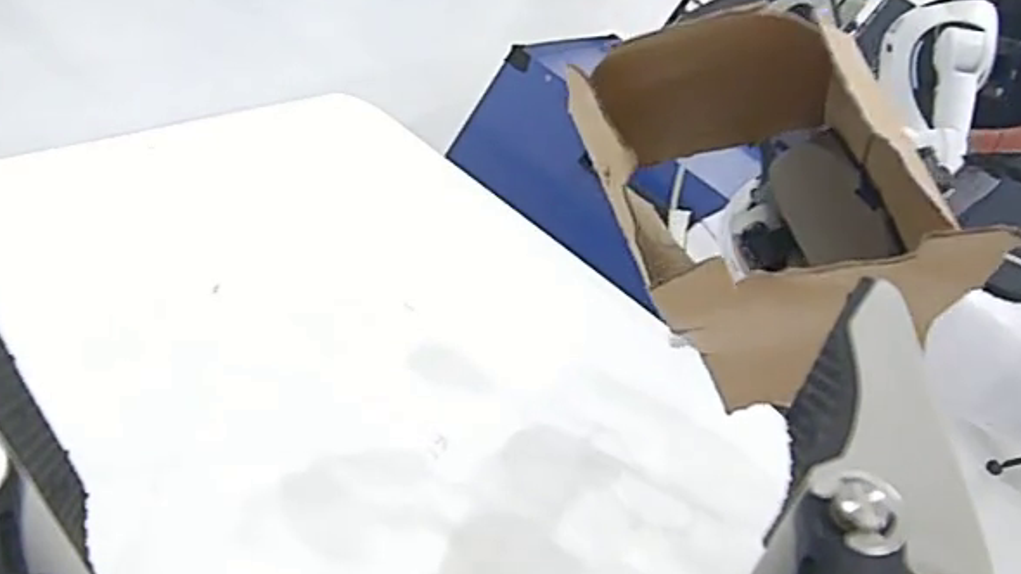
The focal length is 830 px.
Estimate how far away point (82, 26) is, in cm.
229.0
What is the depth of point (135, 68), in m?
2.26
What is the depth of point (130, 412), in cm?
40.5
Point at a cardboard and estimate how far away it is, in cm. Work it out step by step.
Pixel: (710, 80)
Edge pixels: (636, 257), (902, 127)
Span in the image = √((902 − 636)² + (257 − 127)²) = 296 px
Physical span ≈ 7.9 cm
Depth = focal length × physical span / span in the image = 830 × 7.9 / 296 = 22.2 cm
